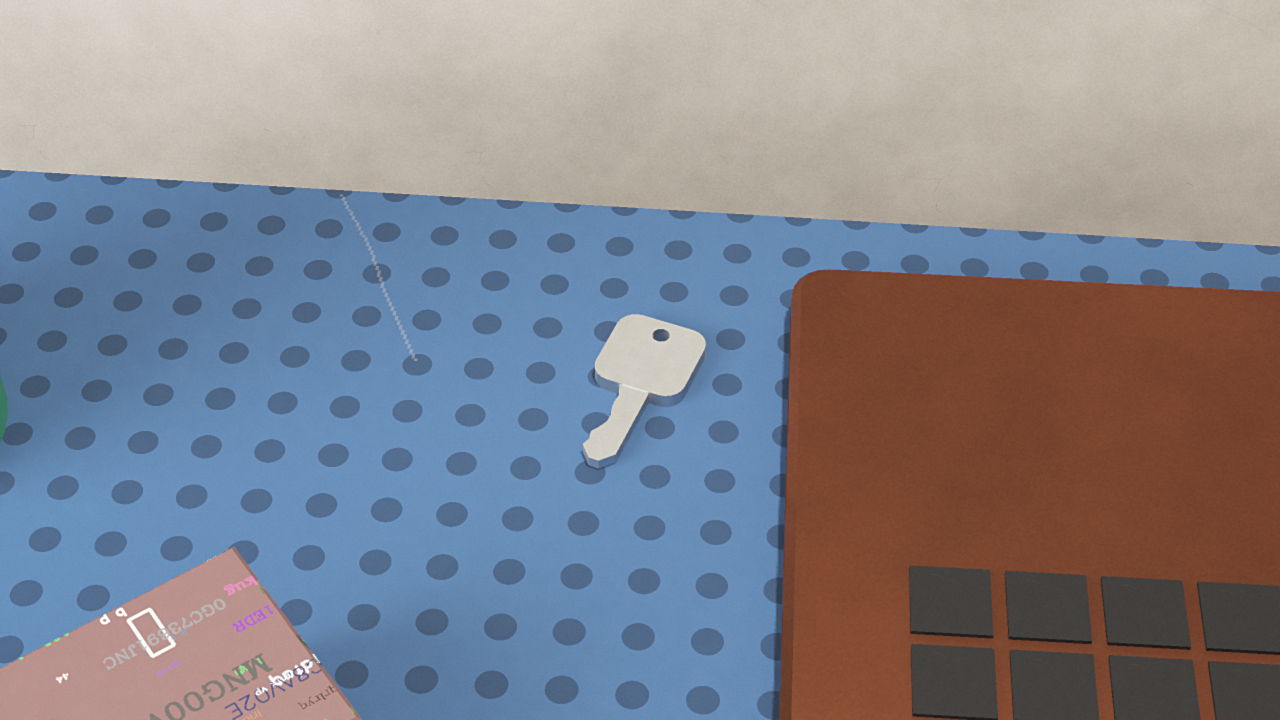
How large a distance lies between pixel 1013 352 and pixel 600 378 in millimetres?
91

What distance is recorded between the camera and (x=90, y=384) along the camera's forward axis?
1.554 feet

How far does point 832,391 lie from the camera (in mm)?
456

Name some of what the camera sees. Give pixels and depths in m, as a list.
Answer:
- key [641,377]: 0.470 m

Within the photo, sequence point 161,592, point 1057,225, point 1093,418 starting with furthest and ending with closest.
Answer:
point 1057,225
point 1093,418
point 161,592

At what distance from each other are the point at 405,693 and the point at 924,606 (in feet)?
0.34

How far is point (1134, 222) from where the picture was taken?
27.36 inches

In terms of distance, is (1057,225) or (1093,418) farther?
(1057,225)

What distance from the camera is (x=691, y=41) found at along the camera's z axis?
25.81 inches

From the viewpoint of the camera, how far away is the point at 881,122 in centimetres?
67.3

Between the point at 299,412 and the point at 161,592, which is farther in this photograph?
the point at 299,412

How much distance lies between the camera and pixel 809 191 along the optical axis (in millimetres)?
697

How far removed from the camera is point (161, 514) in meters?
0.45

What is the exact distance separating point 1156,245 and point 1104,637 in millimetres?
127

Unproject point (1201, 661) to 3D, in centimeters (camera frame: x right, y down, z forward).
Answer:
(10.8, 5.8, 40.9)

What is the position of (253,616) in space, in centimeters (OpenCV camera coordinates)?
(-7.0, 4.6, 38.4)

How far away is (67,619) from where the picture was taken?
430mm

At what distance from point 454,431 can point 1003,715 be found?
0.14m
